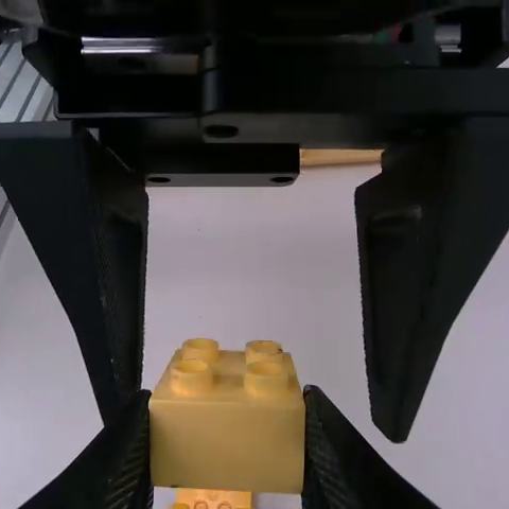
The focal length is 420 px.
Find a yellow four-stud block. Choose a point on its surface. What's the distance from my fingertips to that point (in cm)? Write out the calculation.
Where the fingertips would meet: at (226, 411), depth ~ 9.5 cm
Yellow four-stud block: at (228, 450), depth ~ 8.3 cm
Ahead = object depth - fingertip depth = 8.3 - 9.5 = -1.2 cm
Right of the fingertips ~ 0.0 cm
Down from the fingertips ~ 0.3 cm
Straight-line distance = sqrt(ahead**2 + right**2 + down**2) = sqrt((-1.2)**2 + 0.0**2 + 0.3**2) = 1.2 cm
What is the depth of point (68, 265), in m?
0.088
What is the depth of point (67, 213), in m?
0.084
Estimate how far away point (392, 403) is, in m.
0.104
